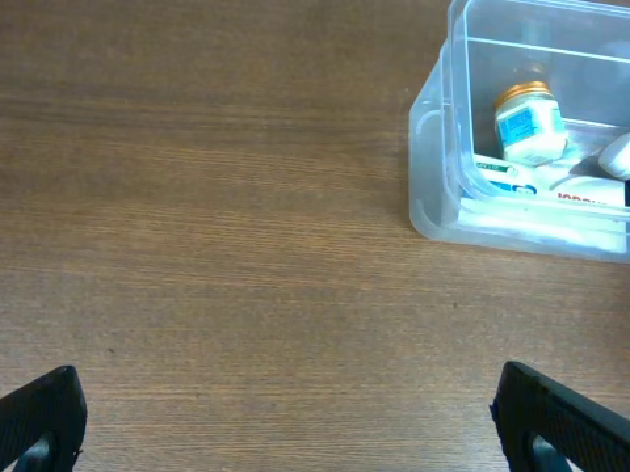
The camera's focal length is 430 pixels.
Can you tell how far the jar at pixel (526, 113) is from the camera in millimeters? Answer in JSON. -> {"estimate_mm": 289}
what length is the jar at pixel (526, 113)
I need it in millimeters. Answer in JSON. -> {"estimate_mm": 58}
